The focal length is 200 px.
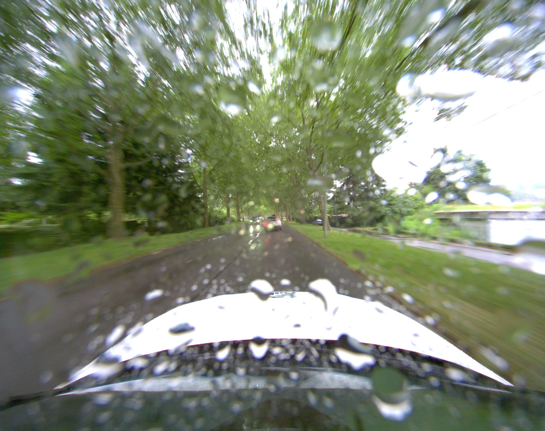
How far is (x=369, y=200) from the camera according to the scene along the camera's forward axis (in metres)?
27.0

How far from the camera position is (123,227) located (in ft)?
39.3

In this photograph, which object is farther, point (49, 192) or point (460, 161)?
point (460, 161)

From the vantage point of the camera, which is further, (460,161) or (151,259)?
(460,161)

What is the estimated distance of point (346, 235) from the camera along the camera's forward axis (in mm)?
14974

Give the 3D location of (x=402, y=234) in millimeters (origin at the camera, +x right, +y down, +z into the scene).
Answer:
(10780, 1732, 17406)

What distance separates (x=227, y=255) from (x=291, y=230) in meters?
13.3

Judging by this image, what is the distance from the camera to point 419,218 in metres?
21.0

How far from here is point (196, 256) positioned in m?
8.03

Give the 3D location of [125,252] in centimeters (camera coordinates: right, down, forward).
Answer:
(-624, 155, 842)

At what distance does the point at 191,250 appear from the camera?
9656mm

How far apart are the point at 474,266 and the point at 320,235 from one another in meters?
8.00

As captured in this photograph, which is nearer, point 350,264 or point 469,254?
point 350,264

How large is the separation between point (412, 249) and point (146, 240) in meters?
13.8

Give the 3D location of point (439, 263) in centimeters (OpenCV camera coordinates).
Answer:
(459, 136, 574)

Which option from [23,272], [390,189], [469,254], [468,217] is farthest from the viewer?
[390,189]

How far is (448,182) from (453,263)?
42.5 meters

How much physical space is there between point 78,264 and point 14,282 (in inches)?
66.8

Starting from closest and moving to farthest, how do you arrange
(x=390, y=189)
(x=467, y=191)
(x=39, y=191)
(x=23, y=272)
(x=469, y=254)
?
1. (x=23, y=272)
2. (x=469, y=254)
3. (x=39, y=191)
4. (x=390, y=189)
5. (x=467, y=191)

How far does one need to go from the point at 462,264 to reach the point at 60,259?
12.6 meters

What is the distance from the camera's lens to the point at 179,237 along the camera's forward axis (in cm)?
1382

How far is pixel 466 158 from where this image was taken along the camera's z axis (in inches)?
1342

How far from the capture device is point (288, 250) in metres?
9.03
